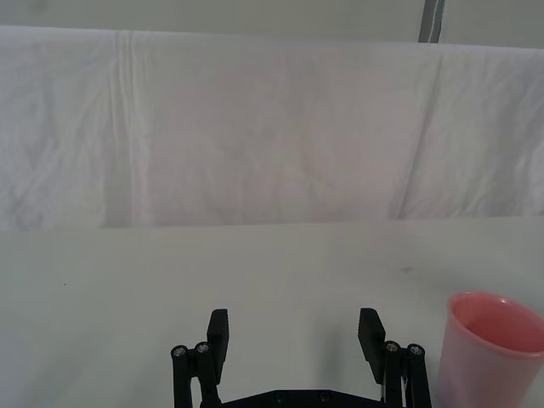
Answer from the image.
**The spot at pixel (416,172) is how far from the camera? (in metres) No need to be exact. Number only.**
0.63

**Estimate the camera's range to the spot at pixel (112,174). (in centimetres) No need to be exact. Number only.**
57

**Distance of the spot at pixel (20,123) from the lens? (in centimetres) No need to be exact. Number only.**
51

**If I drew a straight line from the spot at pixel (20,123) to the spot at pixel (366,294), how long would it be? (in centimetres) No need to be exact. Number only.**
56

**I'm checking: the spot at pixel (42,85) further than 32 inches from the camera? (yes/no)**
No

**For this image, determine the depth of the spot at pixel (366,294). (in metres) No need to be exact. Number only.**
0.41

